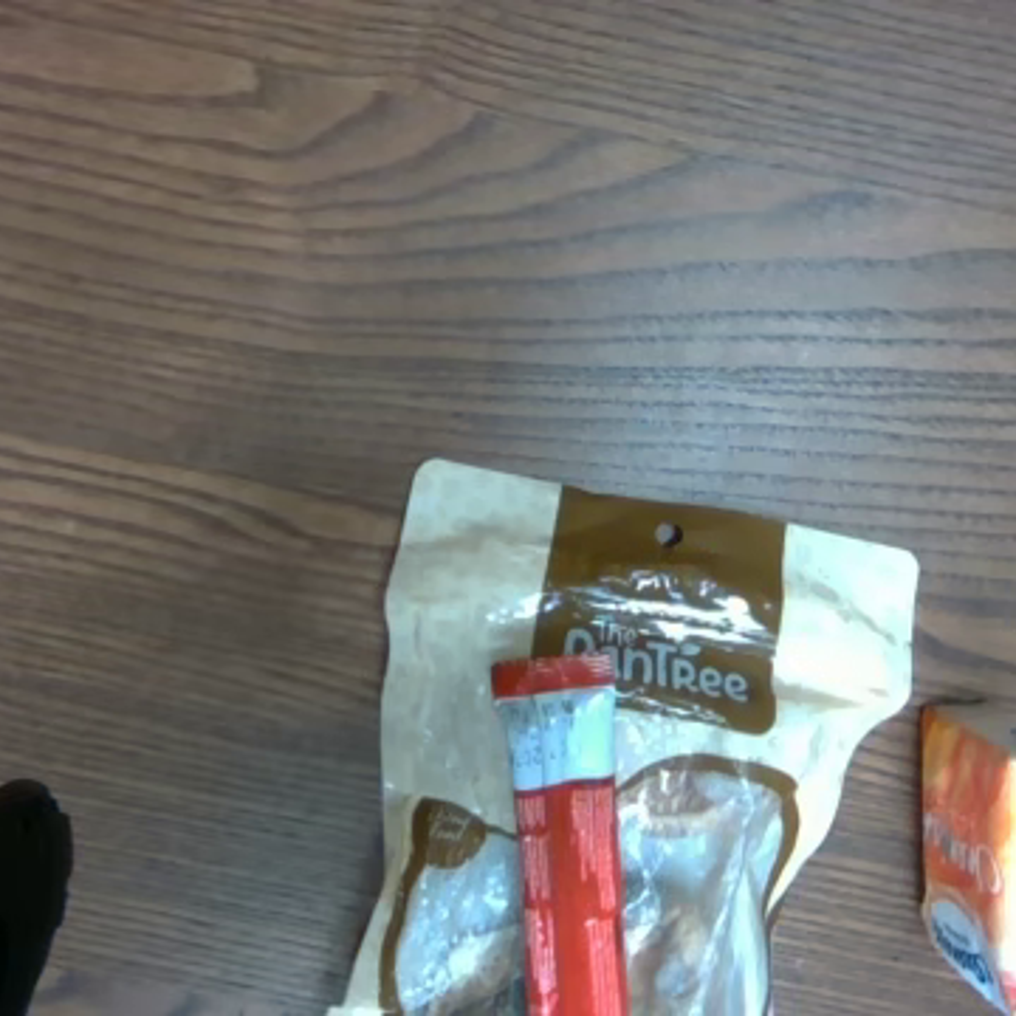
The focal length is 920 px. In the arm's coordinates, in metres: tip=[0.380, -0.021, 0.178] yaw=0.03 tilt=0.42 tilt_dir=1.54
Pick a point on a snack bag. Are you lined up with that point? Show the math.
Snack bag: pixel (997, 766)
Where the gripper would land: (522, 609)
Error right in the picture ~ 0.125 m
Error up in the picture ~ -0.039 m
Picture right, in the arm's axes = (cos(yaw), sin(yaw)) = (cos(0.03), sin(0.03)) = (1.000, 0.030)
Picture up, in the arm's axes = (-sin(yaw), cos(yaw)) = (-0.030, 1.000)
Move = error right * picture right + error up * picture up = 0.125 * (1.000, 0.030) + (-0.039) * (-0.030, 1.000) = (0.126, -0.035) m
New position = tip + move = (0.380, -0.021) + (0.126, -0.035) = (0.506, -0.056) m
Distance to move = sqrt(0.126**2 + (-0.035)**2) = 0.131 m
Lined up (within 0.02 m)? 0.131 >= 0.02, so no
